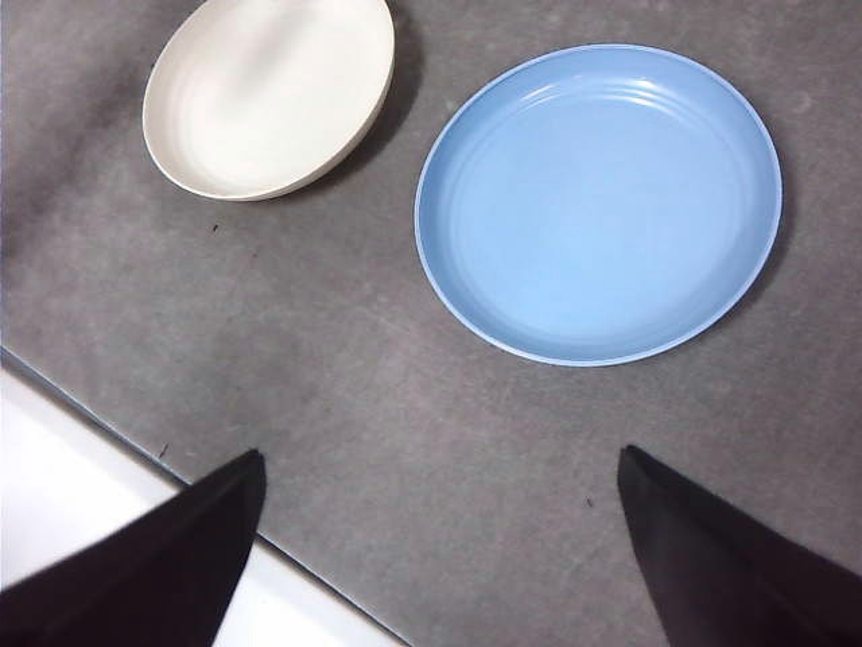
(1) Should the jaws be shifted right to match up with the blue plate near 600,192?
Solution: yes
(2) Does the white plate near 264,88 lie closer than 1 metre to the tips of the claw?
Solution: yes
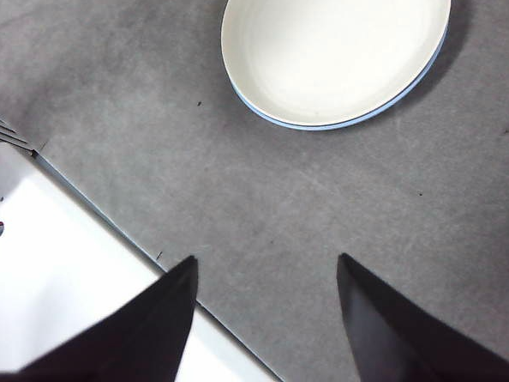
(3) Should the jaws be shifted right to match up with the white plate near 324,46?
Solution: yes
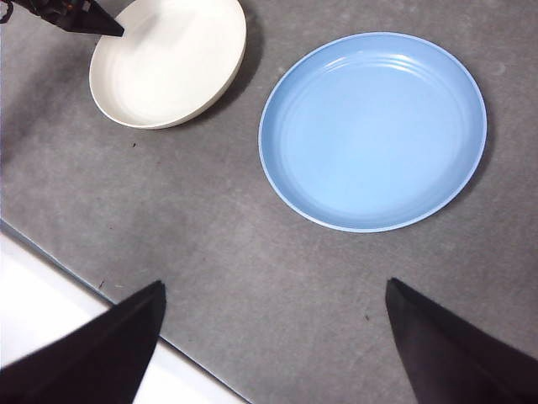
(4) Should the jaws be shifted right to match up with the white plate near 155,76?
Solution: no
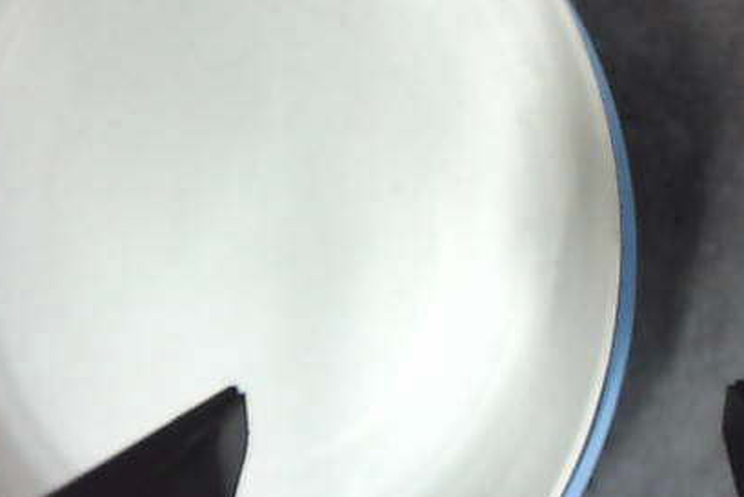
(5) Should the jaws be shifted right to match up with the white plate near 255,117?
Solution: no
